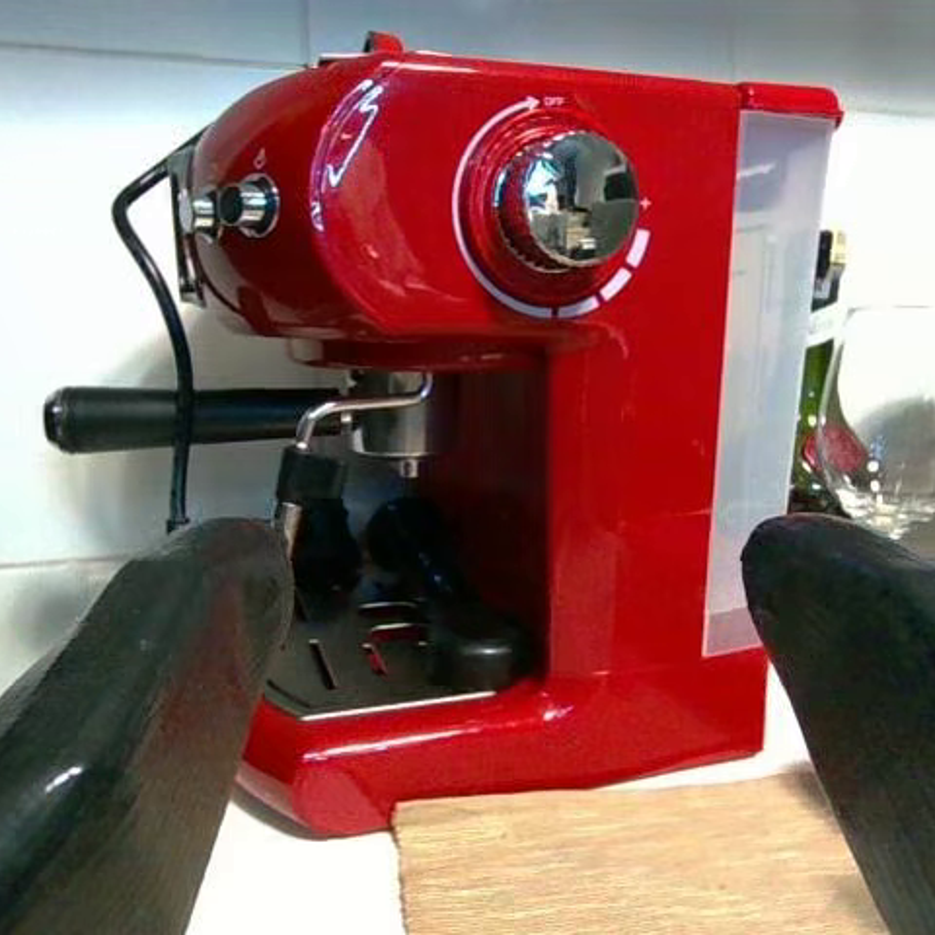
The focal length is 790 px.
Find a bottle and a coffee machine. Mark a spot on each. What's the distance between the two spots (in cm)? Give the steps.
Bottle: at (809, 495), depth ≈ 43.1 cm
Coffee machine: at (544, 263), depth ≈ 25.6 cm
Difference in the image plane ≈ 18.6 cm
Depth difference = 43.1 - 25.6 = 17.5 cm
Straight-line distance = √(difference in the image plane² + depth difference²) = √(18.6² + 17.5²) = 25.5 cm
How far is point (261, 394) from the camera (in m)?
0.34
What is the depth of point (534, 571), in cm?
31.0
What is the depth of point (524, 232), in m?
0.25
